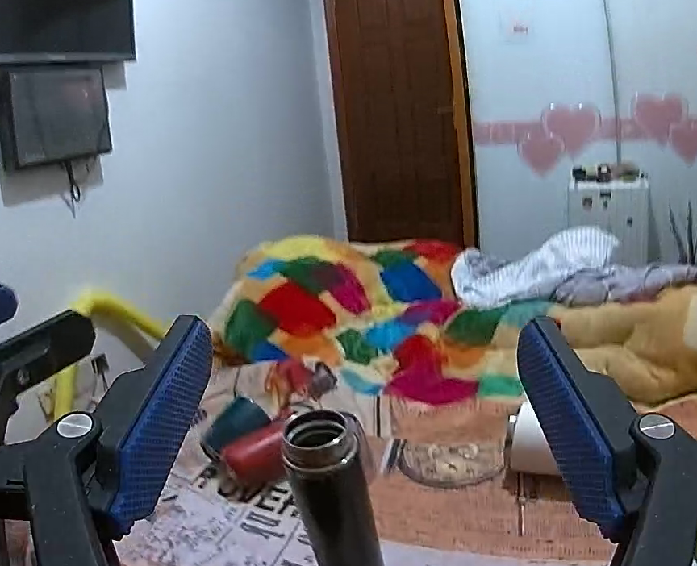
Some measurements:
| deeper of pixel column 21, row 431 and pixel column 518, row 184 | pixel column 518, row 184 |
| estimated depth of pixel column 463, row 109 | 2.20 m |
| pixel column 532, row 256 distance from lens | 1.27 m |
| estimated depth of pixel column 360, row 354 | 1.08 m |
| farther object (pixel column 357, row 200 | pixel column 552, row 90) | pixel column 357, row 200 |
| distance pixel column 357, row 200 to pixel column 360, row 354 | 2.30 m |
